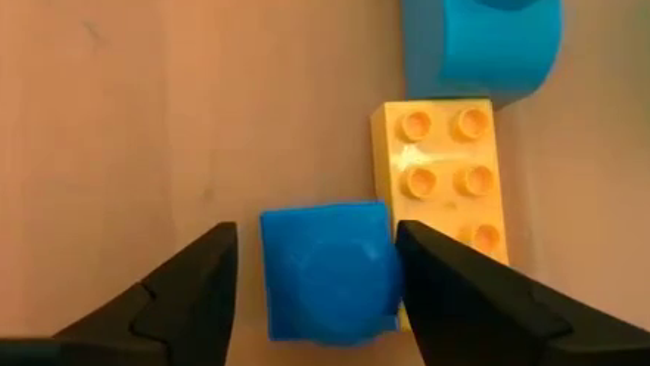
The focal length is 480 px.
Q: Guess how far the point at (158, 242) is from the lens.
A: 0.152 m from the camera.
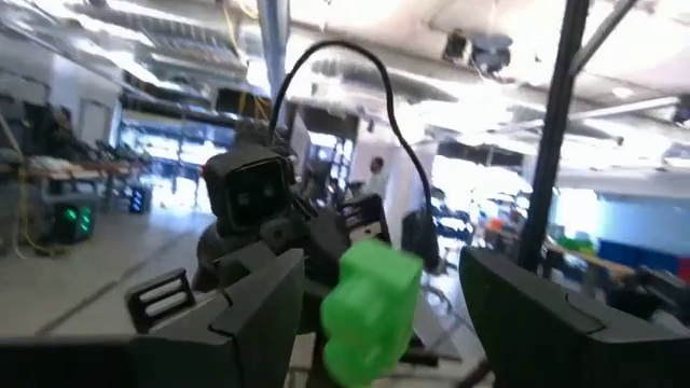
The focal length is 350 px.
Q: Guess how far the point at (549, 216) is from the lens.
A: 0.697 m from the camera.
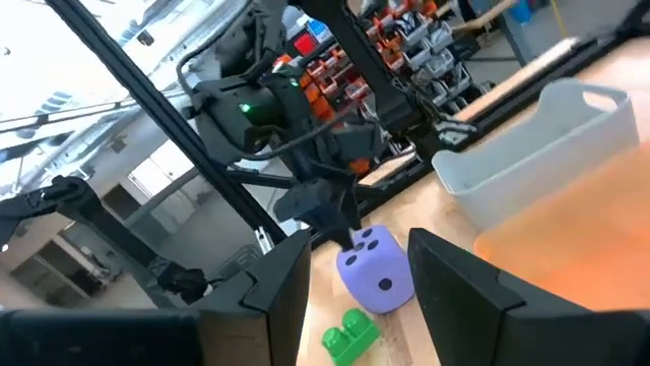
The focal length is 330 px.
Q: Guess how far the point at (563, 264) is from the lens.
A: 0.310 m from the camera.
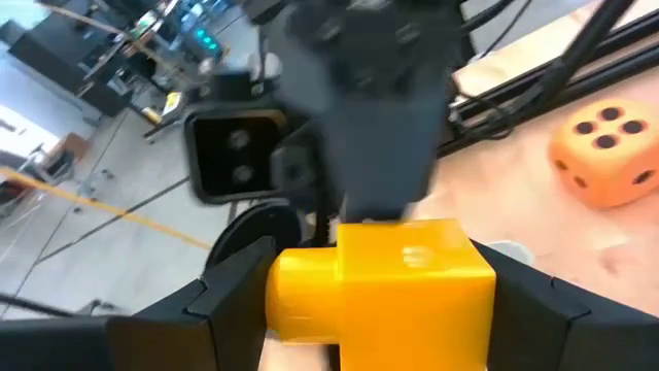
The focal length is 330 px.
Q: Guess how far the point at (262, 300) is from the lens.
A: 0.087 m from the camera.
